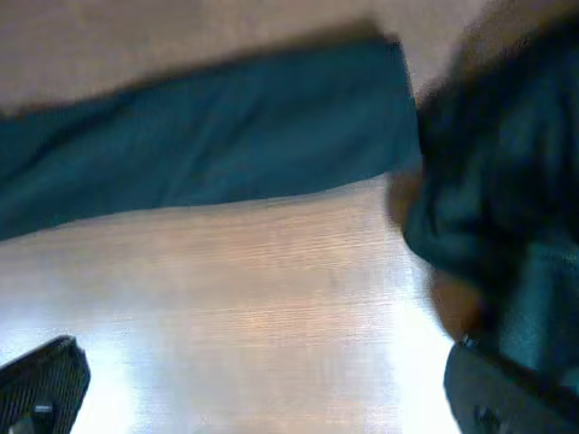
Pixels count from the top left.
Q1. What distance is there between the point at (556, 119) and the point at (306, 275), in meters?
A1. 0.183

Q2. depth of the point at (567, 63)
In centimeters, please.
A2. 21.2

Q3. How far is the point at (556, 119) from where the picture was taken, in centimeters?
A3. 21.6

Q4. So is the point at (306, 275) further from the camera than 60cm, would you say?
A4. no

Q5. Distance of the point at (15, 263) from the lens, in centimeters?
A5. 33.1

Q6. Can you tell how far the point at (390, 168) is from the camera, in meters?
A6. 0.263

